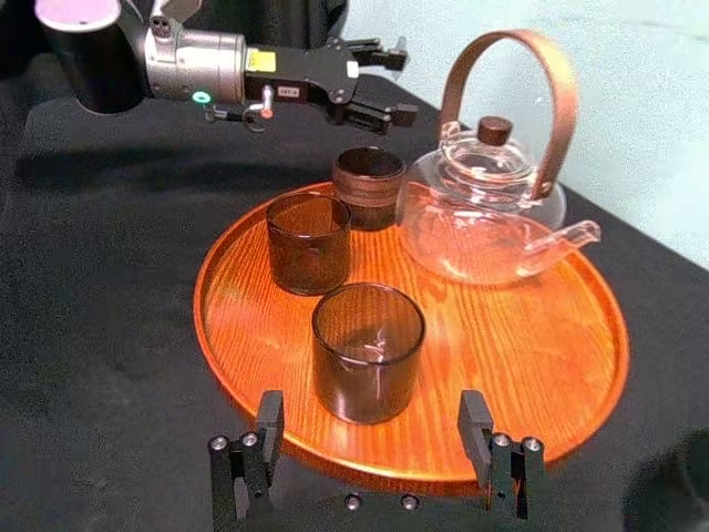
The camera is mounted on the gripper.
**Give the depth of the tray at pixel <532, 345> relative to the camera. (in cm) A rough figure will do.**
32 cm

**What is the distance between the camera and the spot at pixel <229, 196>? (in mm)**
478 mm

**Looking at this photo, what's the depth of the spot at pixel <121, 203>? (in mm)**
459 mm

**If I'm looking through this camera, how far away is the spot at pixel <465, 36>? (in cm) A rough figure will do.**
64 cm

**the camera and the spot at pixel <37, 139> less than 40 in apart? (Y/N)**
Y

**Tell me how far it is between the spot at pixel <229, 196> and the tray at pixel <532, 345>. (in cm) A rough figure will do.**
34 cm

